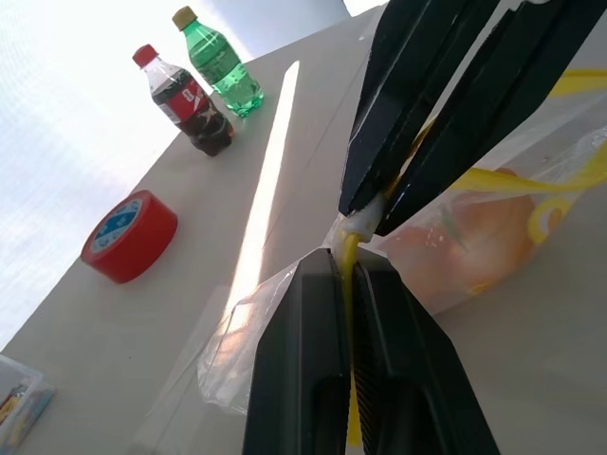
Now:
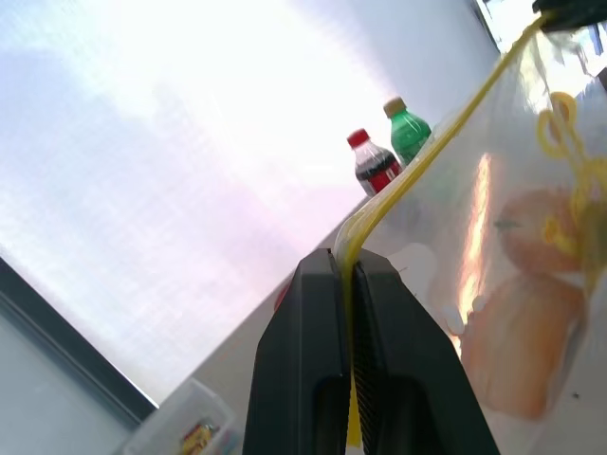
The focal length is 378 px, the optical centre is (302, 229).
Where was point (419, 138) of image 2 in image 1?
[216, 53]
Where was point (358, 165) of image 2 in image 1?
[152, 88]
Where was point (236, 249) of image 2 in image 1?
[33, 201]
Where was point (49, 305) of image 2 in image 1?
out of view
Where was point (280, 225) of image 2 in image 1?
[86, 165]
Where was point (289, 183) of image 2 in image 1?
[87, 115]
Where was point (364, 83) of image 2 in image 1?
out of view
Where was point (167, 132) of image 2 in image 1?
out of view
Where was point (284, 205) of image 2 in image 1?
[85, 142]
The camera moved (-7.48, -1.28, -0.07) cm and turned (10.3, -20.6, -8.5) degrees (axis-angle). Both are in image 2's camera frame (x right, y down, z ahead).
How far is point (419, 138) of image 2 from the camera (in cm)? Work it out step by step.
Match in image 1: (216, 53)
Lens distortion: small
With the camera's turn undone = (216, 53) rotated by (-10.3, 20.6, 8.5) degrees = (375, 131)
Disparity in x = 375 - 419 = -44 px
Pixels from centre = 375 - 302 = 73 px
Depth = (focal length * move right - pixels from centre * move ahead) / disparity = (378 * (-7.48) - 73 * (-0.07)) / (-44) = (-2827.44 - (-5.11)) / (-44) = -2822.33 / (-44) = 64.1 cm
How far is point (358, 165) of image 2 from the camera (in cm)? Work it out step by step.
Match in image 1: (152, 88)
Lens distortion: small
With the camera's turn undone = (152, 88) rotated by (-10.3, 20.6, 8.5) degrees = (313, 159)
Disparity in x = 313 - 358 = -45 px
Pixels from centre = 313 - 302 = 11 px
Depth = (focal length * move right - pixels from centre * move ahead) / disparity = (378 * (-7.48) - 11 * (-0.07)) / (-45) = (-2827.44 - (-0.77)) / (-45) = -2826.67 / (-45) = 62.8 cm
